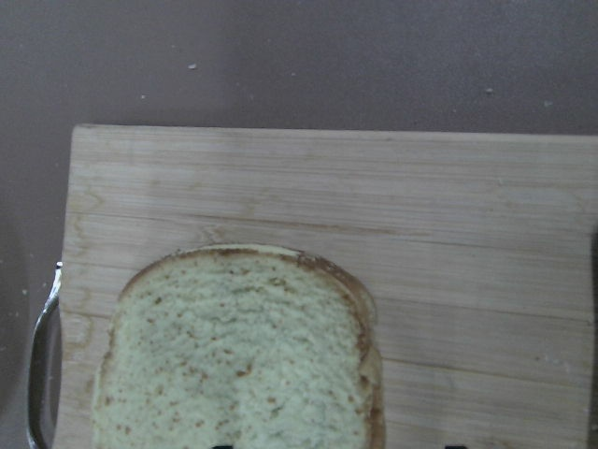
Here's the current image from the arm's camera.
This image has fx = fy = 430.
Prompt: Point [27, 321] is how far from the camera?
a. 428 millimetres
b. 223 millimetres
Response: b. 223 millimetres

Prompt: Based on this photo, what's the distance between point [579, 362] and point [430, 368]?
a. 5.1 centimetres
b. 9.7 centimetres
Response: a. 5.1 centimetres

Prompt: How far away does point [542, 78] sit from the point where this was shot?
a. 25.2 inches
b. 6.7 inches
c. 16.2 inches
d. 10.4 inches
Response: b. 6.7 inches

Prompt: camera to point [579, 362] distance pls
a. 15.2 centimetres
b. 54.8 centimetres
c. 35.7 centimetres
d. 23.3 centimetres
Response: a. 15.2 centimetres

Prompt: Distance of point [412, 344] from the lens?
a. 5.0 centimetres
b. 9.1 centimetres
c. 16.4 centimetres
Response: c. 16.4 centimetres

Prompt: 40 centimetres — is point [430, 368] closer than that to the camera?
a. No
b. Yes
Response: b. Yes

